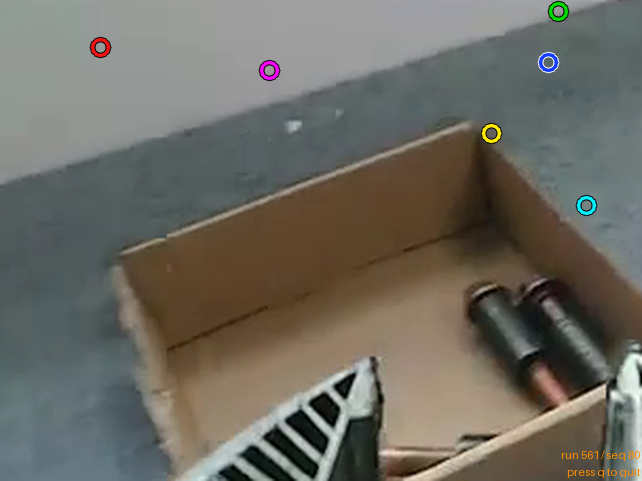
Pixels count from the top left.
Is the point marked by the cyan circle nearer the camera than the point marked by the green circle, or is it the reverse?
The point marked by the cyan circle.
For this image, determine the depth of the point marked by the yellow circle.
461 millimetres.
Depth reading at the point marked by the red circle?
493 millimetres.
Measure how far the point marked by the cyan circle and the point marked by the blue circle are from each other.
123 millimetres.
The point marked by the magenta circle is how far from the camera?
520 millimetres.
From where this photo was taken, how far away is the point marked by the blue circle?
497 millimetres.
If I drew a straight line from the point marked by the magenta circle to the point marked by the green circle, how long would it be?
170 millimetres.
